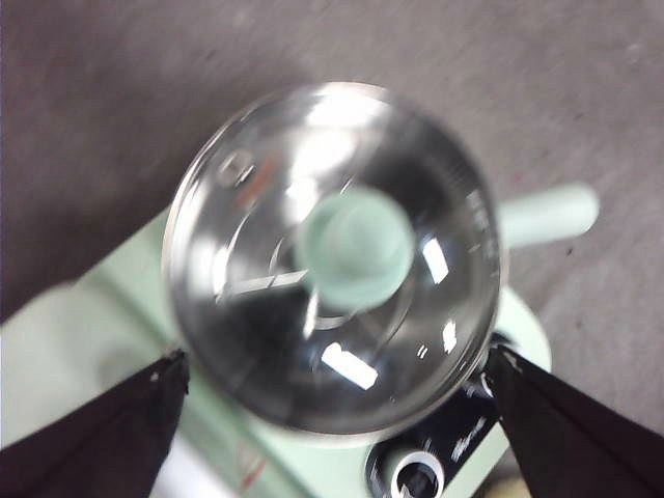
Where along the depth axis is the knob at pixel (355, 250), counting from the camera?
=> Roughly 17.4 centimeters.
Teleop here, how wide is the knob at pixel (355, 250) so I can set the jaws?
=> 4.6 centimeters or so.
